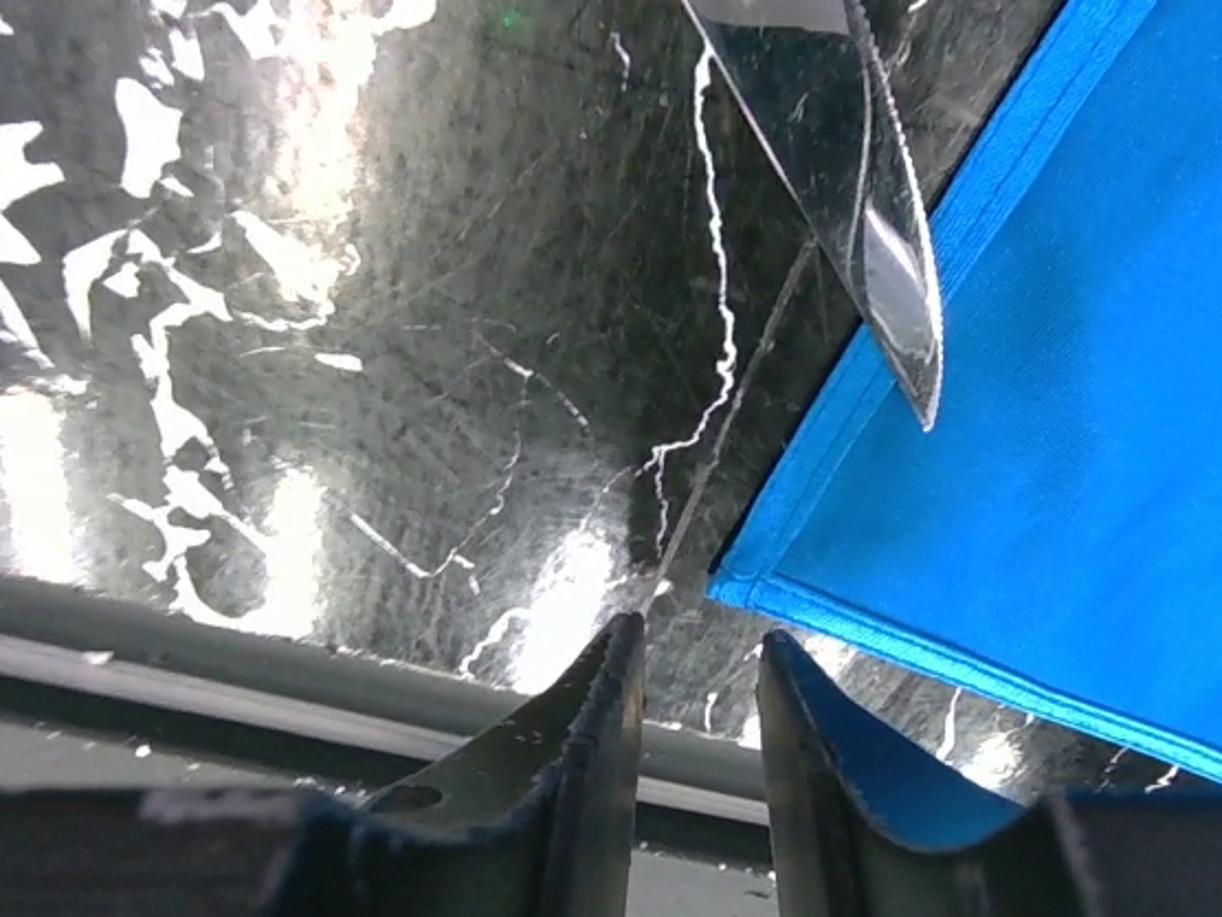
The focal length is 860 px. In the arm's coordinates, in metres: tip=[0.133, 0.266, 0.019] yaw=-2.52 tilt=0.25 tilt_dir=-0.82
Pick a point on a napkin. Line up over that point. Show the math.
Napkin: pixel (1183, 440)
Where the gripper would land: (697, 605)
Offset right in the image: about 0.078 m
Offset up in the image: about 0.035 m
Image right, in the arm's axes = (cos(yaw), sin(yaw)) = (cos(-2.52), sin(-2.52)) = (-0.813, -0.582)
Image up, in the arm's axes = (-sin(yaw), cos(yaw)) = (0.582, -0.813)
Move = offset right * image right + offset up * image up = 0.078 * (-0.813, -0.582) + 0.035 * (0.582, -0.813) = (-0.043, -0.074) m
Target = tip + move = (0.133, 0.266) + (-0.043, -0.074) = (0.090, 0.192) m
Length of the move = sqrt((-0.043)^2 + (-0.074)^2) = 0.086 m
Lined up already (within 0.02 m)? 0.086 >= 0.02, so no
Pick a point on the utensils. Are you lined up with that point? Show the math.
Utensils: pixel (853, 199)
Where the gripper would land: (697, 605)
Offset right in the image: about 0.022 m
Offset up in the image: about 0.073 m
Image right, in the arm's axes = (cos(yaw), sin(yaw)) = (cos(-2.52), sin(-2.52)) = (-0.813, -0.582)
Image up, in the arm's axes = (-sin(yaw), cos(yaw)) = (0.582, -0.813)
Move = offset right * image right + offset up * image up = 0.022 * (-0.813, -0.582) + 0.073 * (0.582, -0.813) = (0.025, -0.072) m
Target = tip + move = (0.133, 0.266) + (0.025, -0.072) = (0.158, 0.194) m
Length of the move = sqrt(0.025^2 + (-0.072)^2) = 0.076 m
Lined up (within 0.02 m)? 0.076 >= 0.02, so no
